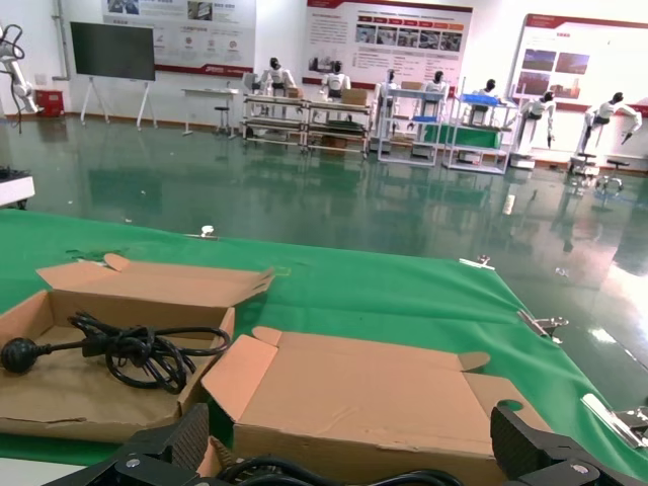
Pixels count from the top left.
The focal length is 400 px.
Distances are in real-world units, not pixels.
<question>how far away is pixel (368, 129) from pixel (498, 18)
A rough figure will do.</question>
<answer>approx. 2.6 m</answer>
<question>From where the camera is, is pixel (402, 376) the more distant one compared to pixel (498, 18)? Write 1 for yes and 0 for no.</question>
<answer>0</answer>
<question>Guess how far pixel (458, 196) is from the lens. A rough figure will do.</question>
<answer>approx. 4.9 m</answer>
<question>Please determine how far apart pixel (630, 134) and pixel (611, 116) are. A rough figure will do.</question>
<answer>approx. 0.5 m</answer>
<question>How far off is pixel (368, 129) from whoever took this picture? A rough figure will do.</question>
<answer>approx. 6.3 m</answer>
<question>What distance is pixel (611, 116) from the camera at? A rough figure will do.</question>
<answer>approx. 5.7 m</answer>
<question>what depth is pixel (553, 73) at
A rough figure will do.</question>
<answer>approx. 6.0 m</answer>
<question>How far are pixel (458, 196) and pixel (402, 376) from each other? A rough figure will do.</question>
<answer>approx. 4.8 m</answer>
